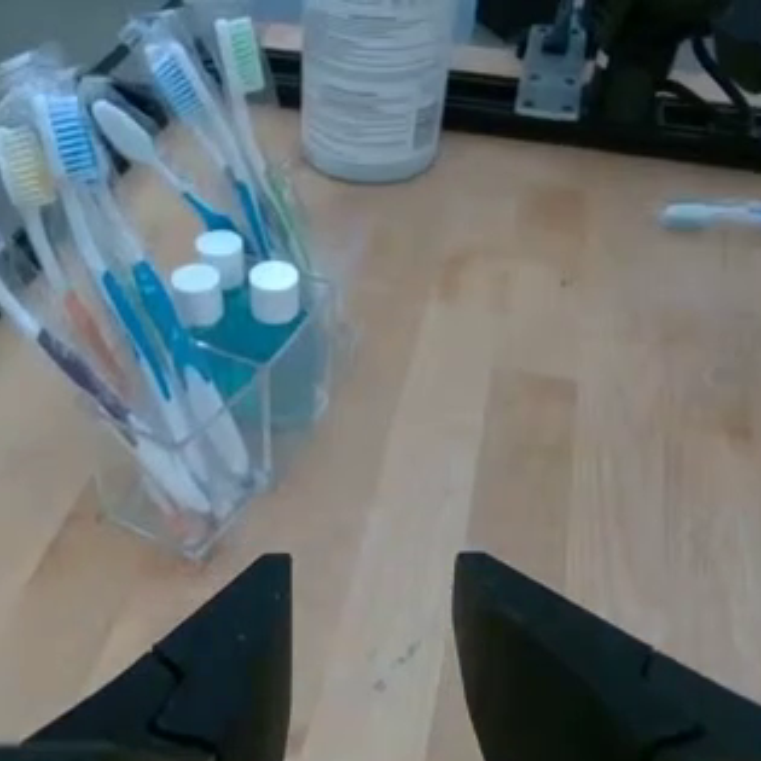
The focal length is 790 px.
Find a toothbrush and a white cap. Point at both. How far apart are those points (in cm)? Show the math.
Toothbrush: pixel (684, 216), depth ~ 54.9 cm
White cap: pixel (276, 276), depth ~ 35.3 cm
Difference across the image ~ 29.6 cm
Depth difference = 54.9 - 35.3 = 19.6 cm
Total distance = sqrt(difference across the image**2 + depth difference**2) = sqrt(29.6**2 + 19.6**2) = 35.5 cm
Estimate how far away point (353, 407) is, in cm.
43.1
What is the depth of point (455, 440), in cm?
41.4
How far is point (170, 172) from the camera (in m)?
0.357
